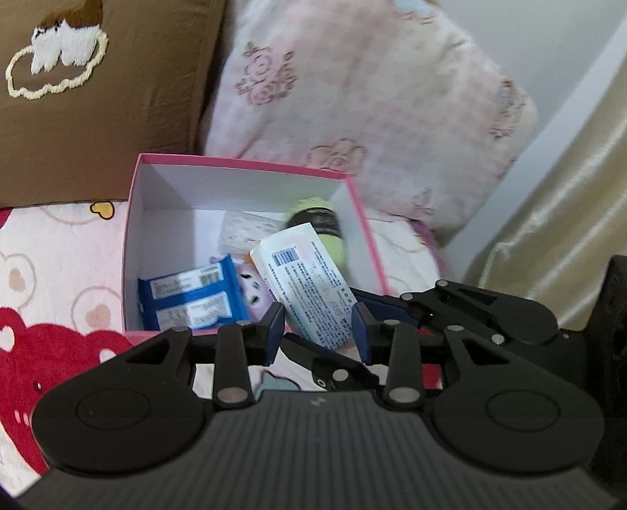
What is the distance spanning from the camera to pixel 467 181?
0.531 metres

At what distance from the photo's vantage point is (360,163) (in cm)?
45.7

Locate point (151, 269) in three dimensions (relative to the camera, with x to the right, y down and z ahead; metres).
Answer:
(-0.213, 0.035, 0.333)

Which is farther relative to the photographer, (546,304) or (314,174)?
(546,304)

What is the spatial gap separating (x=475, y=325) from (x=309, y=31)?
0.327 metres

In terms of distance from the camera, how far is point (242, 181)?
37.5 cm

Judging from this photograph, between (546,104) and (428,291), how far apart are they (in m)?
0.875

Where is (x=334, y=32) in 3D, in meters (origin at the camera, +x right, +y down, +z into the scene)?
(0.021, -0.244, 0.276)

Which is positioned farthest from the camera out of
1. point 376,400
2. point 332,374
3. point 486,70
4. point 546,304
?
point 546,304

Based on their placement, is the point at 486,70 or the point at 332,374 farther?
the point at 486,70

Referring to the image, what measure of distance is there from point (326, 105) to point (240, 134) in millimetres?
120

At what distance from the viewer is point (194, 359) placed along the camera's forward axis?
8.7 centimetres

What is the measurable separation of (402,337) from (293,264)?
0.284 feet

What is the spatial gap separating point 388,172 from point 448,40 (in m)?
0.248

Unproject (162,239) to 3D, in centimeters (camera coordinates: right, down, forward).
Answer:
(-21.1, -0.4, 35.9)

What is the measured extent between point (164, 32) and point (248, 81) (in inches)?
4.86

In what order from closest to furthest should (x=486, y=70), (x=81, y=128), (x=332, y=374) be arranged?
(x=332, y=374) → (x=81, y=128) → (x=486, y=70)

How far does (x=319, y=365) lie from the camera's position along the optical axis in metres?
0.134

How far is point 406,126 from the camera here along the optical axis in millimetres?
416

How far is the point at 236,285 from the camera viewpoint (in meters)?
0.323

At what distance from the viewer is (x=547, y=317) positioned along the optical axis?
0.129m

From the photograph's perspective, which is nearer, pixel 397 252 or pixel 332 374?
pixel 332 374

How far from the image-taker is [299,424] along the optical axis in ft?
0.170
